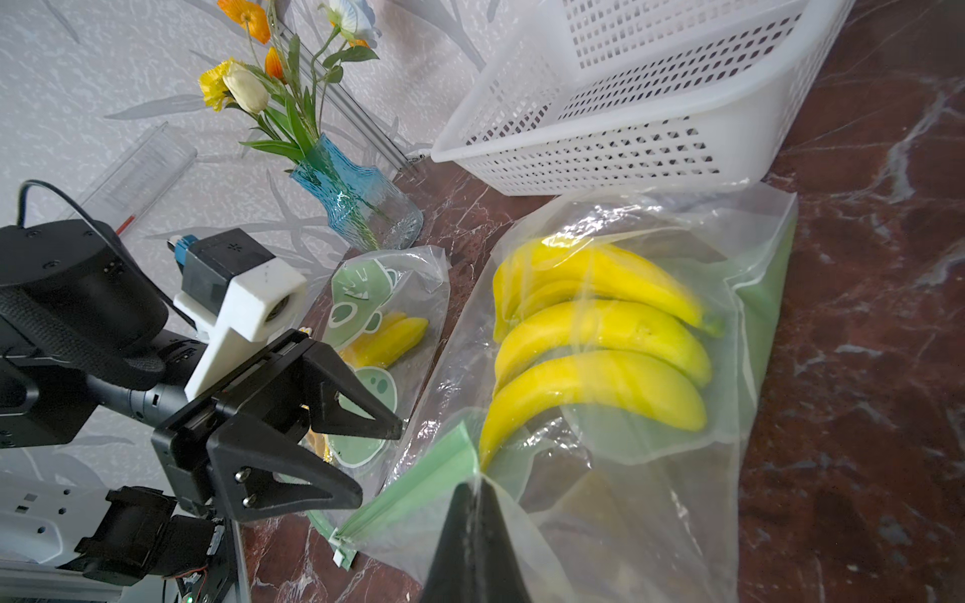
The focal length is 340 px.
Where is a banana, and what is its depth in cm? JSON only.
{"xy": [618, 325], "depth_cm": 20.3}
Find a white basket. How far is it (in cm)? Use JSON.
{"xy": [621, 93], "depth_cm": 39.3}
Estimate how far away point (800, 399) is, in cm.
17.0
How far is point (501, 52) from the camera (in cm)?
43.4
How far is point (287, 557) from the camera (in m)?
0.370
